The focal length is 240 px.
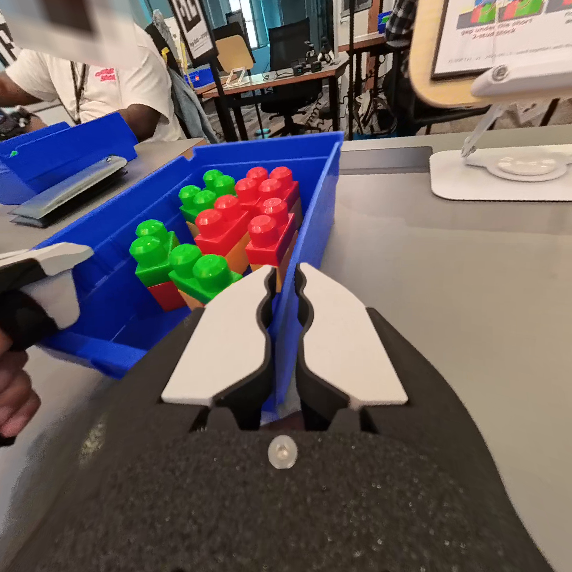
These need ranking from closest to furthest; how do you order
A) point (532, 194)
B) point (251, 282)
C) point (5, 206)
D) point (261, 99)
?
point (251, 282) → point (532, 194) → point (5, 206) → point (261, 99)

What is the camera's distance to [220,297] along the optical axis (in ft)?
0.33

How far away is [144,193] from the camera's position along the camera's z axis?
0.875 ft

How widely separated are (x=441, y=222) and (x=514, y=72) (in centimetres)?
13.8

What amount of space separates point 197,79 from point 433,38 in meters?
2.89

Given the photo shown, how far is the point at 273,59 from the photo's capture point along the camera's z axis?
2545 millimetres

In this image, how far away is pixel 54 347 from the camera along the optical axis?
172mm

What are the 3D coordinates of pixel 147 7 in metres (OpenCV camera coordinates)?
(-2.721, -5.474, 4.718)

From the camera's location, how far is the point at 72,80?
893 mm

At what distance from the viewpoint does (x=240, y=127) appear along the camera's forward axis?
258.8cm

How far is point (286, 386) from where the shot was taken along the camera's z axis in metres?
0.16

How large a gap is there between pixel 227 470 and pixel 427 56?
0.36 meters

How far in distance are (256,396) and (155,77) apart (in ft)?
3.99

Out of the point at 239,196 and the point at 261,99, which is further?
the point at 261,99

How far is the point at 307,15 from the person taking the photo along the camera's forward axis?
13.131 feet

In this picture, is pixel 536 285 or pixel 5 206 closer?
pixel 536 285

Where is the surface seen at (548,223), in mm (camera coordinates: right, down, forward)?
(287, -68, 262)

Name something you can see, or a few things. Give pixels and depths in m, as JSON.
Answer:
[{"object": "blocks", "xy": [222, 229], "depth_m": 0.243}, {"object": "white shirt", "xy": [108, 89], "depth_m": 0.851}]
